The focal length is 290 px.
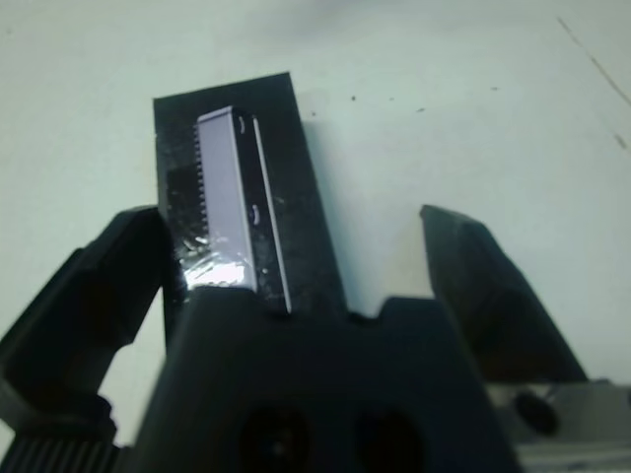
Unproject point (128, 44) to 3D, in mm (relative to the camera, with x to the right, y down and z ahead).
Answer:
(-100, -113, 167)

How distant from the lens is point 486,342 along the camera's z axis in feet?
0.23

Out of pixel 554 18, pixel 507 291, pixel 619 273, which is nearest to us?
pixel 507 291

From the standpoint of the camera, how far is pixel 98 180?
139mm

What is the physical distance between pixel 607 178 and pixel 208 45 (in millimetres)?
200

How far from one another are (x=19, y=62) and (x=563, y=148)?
0.987 feet

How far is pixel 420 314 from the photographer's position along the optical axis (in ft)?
0.18

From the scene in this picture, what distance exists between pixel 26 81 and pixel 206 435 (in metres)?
0.23

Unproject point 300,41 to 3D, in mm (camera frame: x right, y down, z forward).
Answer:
(0, -105, 154)

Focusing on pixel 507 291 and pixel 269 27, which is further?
pixel 269 27

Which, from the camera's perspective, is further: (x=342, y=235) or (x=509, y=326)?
(x=342, y=235)

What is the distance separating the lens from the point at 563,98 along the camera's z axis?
0.13 meters

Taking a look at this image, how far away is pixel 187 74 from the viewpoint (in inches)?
6.08

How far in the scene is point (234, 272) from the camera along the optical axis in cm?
9.2

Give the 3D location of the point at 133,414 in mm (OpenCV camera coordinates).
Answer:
(-61, 64, 104)

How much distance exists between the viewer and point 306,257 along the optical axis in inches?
3.73

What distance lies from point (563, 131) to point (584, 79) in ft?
0.12

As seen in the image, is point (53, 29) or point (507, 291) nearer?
point (507, 291)

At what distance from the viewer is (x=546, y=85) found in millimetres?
132

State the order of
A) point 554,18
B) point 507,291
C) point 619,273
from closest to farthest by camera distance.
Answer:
point 507,291
point 619,273
point 554,18

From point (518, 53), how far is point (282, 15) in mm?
123

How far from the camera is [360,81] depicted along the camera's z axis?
0.14 meters

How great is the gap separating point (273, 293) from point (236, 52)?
0.448 ft
